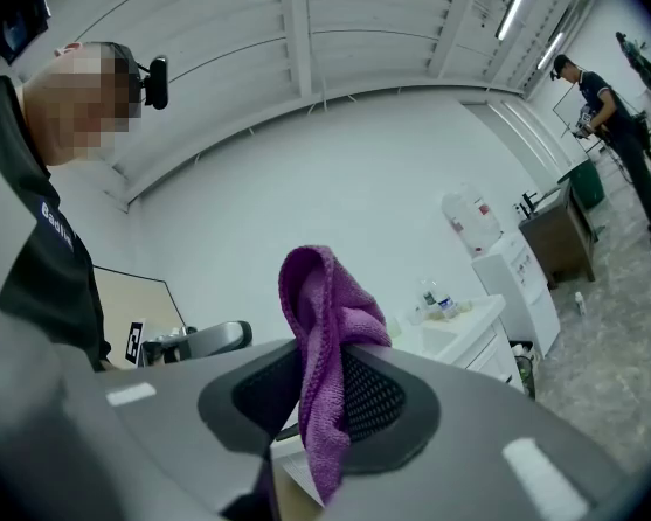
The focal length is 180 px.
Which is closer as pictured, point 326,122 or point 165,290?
point 165,290

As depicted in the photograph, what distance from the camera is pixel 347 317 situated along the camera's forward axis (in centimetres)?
8.7

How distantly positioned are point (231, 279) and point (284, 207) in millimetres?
615

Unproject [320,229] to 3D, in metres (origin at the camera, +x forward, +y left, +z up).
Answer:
(1.157, 0.031, 0.206)

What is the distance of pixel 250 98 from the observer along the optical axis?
3.789ft

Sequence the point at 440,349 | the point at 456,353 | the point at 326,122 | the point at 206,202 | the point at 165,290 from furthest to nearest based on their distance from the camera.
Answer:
the point at 326,122
the point at 206,202
the point at 165,290
the point at 440,349
the point at 456,353

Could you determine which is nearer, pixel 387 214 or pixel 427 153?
pixel 387 214

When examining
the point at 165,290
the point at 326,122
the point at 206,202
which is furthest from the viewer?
the point at 326,122

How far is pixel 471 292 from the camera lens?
3.346ft

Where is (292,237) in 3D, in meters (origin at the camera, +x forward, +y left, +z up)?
(1.148, 0.217, 0.150)

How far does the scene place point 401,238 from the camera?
3.694 ft

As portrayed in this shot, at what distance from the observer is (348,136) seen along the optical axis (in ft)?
4.529

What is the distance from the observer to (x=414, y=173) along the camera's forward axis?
1.263m

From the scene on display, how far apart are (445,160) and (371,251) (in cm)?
121.3

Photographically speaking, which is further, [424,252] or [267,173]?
[267,173]

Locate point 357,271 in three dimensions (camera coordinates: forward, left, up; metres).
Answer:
(1.082, -0.195, -0.069)

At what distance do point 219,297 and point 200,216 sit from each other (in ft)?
2.220

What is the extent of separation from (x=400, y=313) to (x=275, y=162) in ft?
4.801

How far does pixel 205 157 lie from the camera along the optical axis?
1381mm

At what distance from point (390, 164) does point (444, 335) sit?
4.244 ft

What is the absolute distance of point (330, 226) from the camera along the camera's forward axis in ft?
3.812

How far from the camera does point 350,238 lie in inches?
44.72

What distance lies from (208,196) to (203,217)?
0.198 metres
